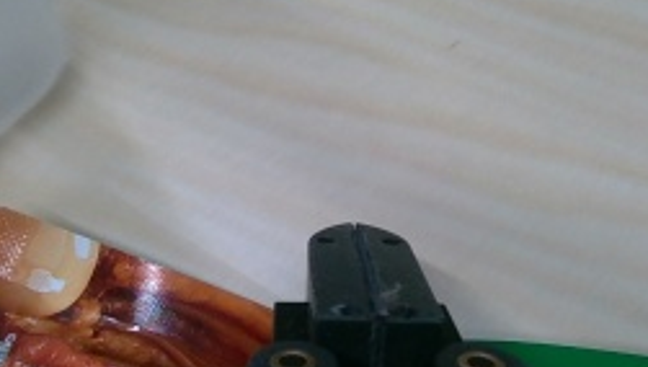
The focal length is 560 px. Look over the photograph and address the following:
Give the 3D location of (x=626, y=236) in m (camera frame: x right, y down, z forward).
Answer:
(0.065, 0.012, 0.123)

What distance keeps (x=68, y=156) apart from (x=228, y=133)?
0.040 meters

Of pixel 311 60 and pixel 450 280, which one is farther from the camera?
pixel 311 60

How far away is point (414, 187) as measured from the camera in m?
0.131

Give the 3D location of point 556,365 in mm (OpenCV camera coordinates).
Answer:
(42, 33, 100)

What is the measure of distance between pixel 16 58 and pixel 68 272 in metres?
0.067

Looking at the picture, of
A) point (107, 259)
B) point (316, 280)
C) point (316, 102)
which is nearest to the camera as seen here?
point (316, 280)

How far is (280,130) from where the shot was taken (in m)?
0.142

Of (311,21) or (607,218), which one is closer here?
(607,218)

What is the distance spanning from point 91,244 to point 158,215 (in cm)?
1.6

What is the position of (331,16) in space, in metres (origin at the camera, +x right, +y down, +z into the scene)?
(0.002, -0.047, 0.164)

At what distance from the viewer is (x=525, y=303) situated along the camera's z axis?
0.115 m

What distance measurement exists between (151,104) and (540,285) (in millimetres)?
104

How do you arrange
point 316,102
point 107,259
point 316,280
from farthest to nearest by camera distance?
point 316,102, point 107,259, point 316,280

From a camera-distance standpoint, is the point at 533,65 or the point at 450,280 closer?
the point at 450,280

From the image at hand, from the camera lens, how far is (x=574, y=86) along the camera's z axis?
147 mm

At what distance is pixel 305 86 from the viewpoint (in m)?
0.149

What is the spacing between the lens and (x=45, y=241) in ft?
0.397

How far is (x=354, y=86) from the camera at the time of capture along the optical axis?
0.488 feet

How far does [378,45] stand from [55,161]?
3.52 inches

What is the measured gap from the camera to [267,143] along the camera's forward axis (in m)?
0.139

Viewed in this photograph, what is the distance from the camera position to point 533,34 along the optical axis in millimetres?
158
